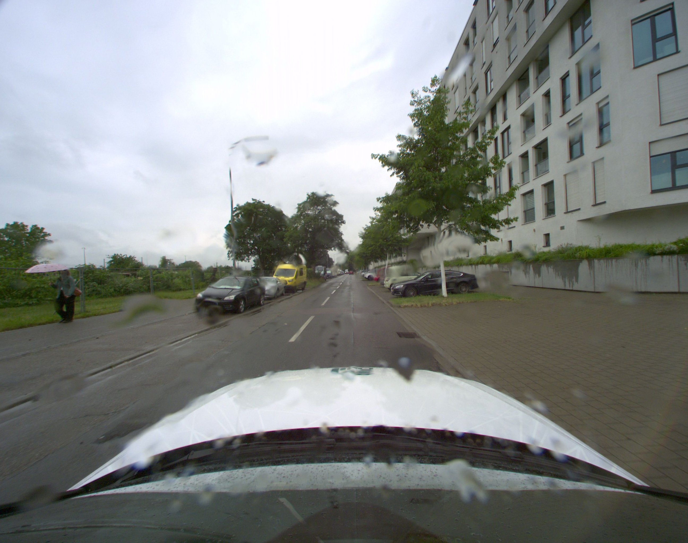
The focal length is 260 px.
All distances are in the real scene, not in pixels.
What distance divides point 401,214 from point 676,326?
292 inches

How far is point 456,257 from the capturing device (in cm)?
2802

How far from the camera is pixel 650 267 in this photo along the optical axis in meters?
9.69

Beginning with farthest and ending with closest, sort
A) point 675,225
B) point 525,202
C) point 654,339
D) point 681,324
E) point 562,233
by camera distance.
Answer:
point 525,202, point 562,233, point 675,225, point 681,324, point 654,339

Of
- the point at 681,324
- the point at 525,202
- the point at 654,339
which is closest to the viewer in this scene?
the point at 654,339

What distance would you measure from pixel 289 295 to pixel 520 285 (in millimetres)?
15153

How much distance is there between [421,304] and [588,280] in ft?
23.9

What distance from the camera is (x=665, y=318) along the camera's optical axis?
6.13 m

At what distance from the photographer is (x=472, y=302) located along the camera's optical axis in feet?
34.2

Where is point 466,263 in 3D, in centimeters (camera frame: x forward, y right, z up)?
(2238, 1026, 54)

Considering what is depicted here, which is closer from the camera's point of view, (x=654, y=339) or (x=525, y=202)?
(x=654, y=339)

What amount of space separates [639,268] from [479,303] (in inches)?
239

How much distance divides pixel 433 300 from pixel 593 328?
588 centimetres

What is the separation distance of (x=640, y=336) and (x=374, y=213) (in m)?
8.29

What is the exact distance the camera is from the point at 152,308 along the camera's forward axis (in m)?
12.5

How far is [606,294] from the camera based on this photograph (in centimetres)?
1023

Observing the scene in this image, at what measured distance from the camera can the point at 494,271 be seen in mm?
18189

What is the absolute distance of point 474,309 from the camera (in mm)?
9000

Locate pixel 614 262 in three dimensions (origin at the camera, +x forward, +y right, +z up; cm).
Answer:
(1030, 1063, 28)

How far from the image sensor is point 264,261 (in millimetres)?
55681

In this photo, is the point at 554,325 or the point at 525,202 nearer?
the point at 554,325

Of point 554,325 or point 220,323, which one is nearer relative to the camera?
point 554,325

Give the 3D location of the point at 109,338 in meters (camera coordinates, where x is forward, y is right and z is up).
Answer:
(6.91, -6.42, -1.81)
